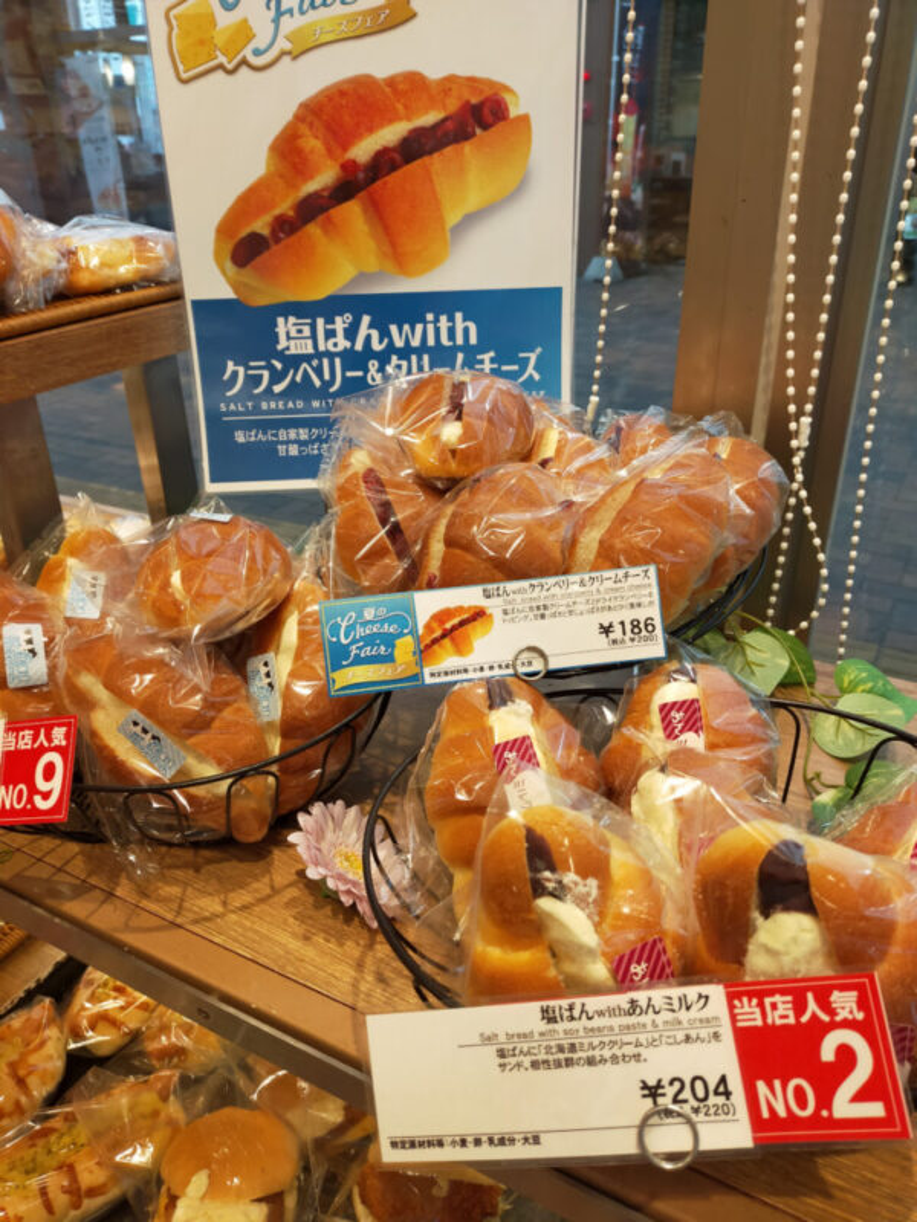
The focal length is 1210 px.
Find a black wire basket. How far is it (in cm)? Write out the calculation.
Location: (174, 814)
Endpoints: (9, 830), (376, 729)
Size in pixels = √((376 - 9)² + (830 - 729)²) = 381 px
Actual size ≈ 21.9 cm
Distance from the camera = focal length · actual size / size in pixels = 1210 · 21.9 / 381 = 69.6 cm
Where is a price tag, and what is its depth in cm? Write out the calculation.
Location: (492, 630)
Endpoints: (324, 648), (661, 611)
Size in pixels = √((661 - 324)² + (648 - 611)²) = 339 px
Actual size ≈ 17.5 cm
Distance from the camera = focal length · actual size / size in pixels = 1210 · 17.5 / 339 = 62.5 cm
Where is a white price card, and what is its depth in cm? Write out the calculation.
Location: (560, 1080)
Endpoints: (373, 1086), (737, 1071)
Size in pixels = √((737 - 373)² + (1086 - 1071)²) = 364 px
Actual size ≈ 14.9 cm
Distance from the camera = focal length · actual size / size in pixels = 1210 · 14.9 / 364 = 49.5 cm
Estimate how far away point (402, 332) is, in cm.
85.3
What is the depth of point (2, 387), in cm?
74.7
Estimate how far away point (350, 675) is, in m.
0.629
